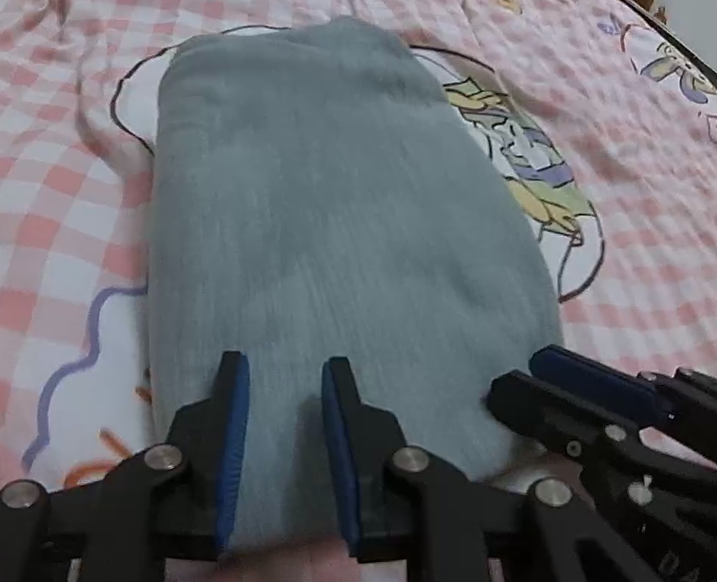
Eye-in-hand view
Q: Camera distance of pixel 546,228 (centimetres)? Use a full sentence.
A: Pixel 546,228 lies at roughly 26.7 cm from the camera.
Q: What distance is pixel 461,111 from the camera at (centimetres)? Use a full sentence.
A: Measured from the camera, pixel 461,111 is 32.5 cm away.
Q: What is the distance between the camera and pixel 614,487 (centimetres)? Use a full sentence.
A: Pixel 614,487 appears at a camera distance of 10.2 cm.
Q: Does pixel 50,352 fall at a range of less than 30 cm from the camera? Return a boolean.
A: true
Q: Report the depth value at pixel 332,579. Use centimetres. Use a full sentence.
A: Along the camera's viewing axis, pixel 332,579 is 13.1 cm out.
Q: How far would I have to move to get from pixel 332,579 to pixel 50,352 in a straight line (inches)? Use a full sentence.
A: The actual distance between pixel 332,579 and pixel 50,352 is close to 4.6 in.
